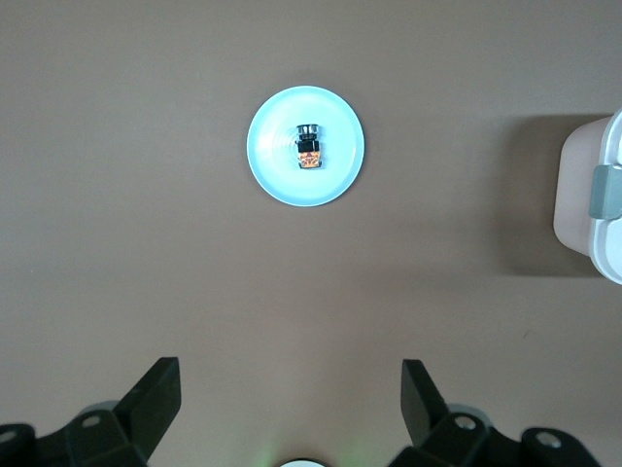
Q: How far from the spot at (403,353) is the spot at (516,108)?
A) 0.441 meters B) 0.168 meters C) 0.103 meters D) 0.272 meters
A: A
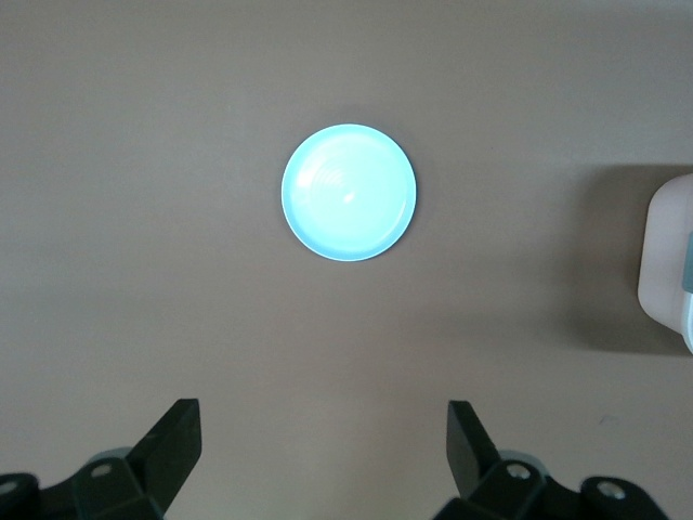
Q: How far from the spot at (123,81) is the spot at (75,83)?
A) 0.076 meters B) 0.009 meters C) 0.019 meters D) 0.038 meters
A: A
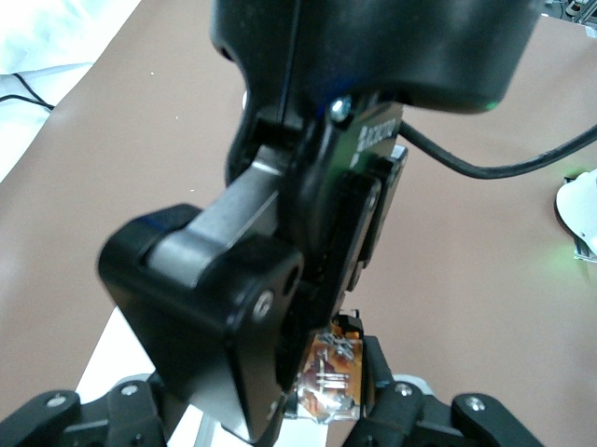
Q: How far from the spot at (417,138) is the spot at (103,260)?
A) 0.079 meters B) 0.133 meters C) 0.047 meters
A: B
